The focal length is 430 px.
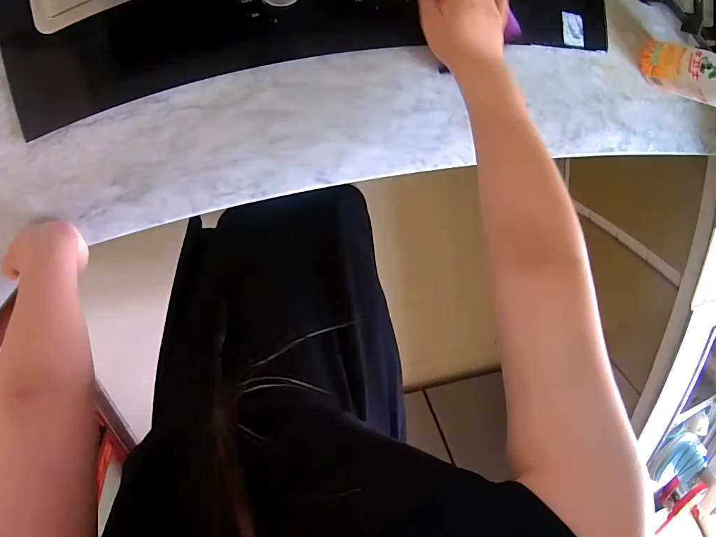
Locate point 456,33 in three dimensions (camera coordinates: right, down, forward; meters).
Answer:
(0.097, -0.223, 0.357)

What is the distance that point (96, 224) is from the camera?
43.7 cm

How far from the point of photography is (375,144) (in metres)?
0.472

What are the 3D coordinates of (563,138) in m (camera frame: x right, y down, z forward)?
(0.274, -0.178, 0.509)

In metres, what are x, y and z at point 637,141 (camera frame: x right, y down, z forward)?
(0.426, -0.205, 0.537)

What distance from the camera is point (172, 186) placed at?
1.446ft

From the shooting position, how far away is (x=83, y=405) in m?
0.264

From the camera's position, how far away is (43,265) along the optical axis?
1.108 feet

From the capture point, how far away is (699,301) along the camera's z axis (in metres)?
0.737

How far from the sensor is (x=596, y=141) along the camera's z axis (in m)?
0.519

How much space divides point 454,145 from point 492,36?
153mm

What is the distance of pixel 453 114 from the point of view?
1.561 ft

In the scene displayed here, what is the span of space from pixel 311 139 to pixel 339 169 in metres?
0.046

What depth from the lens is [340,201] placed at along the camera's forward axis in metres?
0.879
